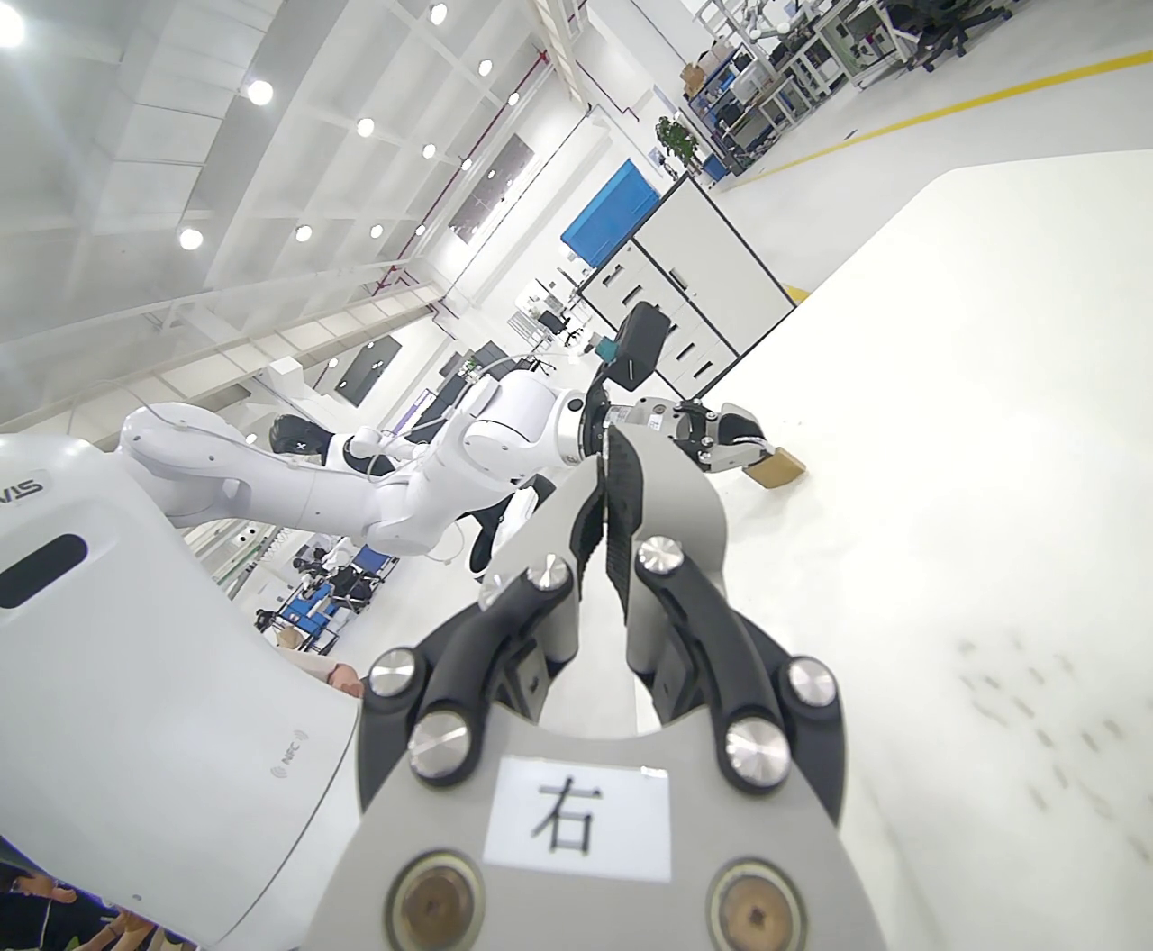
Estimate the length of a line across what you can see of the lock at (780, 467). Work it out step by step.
Real span ≈ 3.8 cm
Edges: (757, 483), (795, 458)
Apparent span = √((795 − 757)² + (483 − 458)²) = 45 px
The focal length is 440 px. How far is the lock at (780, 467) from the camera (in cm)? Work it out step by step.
Depth = focal length × real span ÷ apparent span = 440 × 3.8 ÷ 45 = 37.2 cm
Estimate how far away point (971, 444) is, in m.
0.269
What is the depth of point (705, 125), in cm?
414.7
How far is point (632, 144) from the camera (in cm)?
514.0
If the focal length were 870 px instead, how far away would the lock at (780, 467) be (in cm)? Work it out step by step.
Depth = focal length × real span ÷ apparent span = 870 × 3.8 ÷ 45 = 73.5 cm
